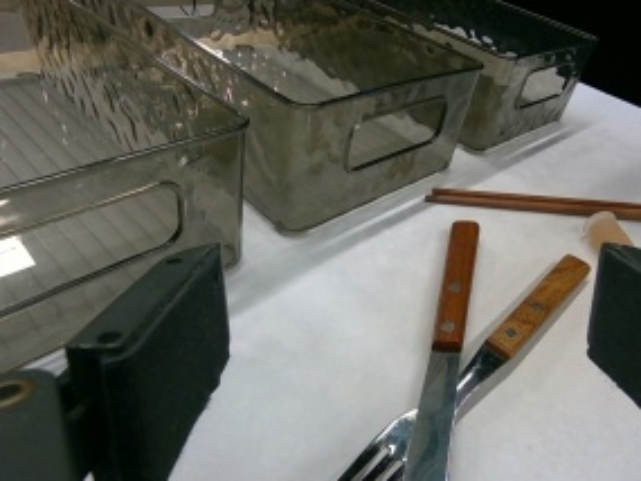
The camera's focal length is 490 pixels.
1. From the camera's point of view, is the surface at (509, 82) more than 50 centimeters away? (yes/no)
no
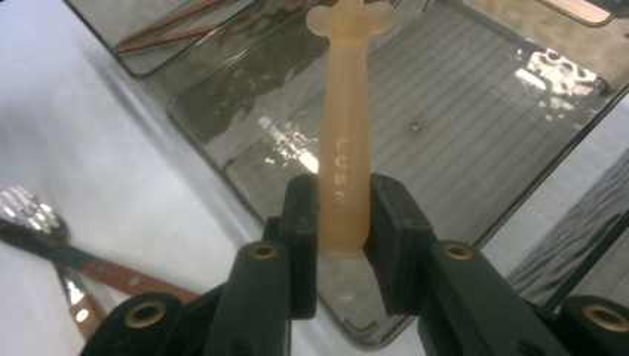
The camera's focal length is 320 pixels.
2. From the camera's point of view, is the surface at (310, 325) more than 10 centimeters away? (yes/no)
yes
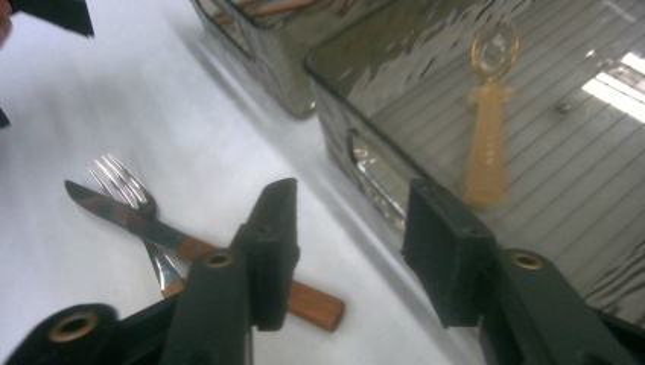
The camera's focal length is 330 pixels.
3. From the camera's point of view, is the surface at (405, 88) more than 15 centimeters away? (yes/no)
yes
